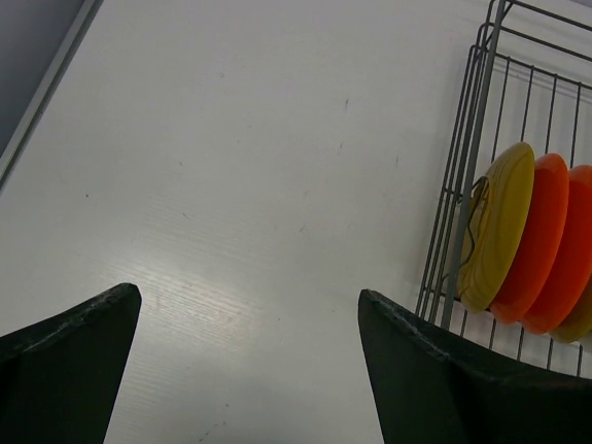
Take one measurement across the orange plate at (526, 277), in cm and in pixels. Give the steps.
Physical size ≈ 13.1 cm
Opposite edges: (509, 322), (562, 158)
Apparent size = √((562 − 509)² + (322 − 158)²) = 172 px
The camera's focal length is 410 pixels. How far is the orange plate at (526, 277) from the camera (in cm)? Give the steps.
Distance from the camera = focal length × physical size / apparent size = 410 × 13.1 / 172 = 31.2 cm
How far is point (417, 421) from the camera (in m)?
0.091
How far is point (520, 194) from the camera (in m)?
0.287
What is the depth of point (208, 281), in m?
0.385
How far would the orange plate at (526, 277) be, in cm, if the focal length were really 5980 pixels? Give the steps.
Distance from the camera = focal length × physical size / apparent size = 5980 × 13.1 / 172 = 455.5 cm
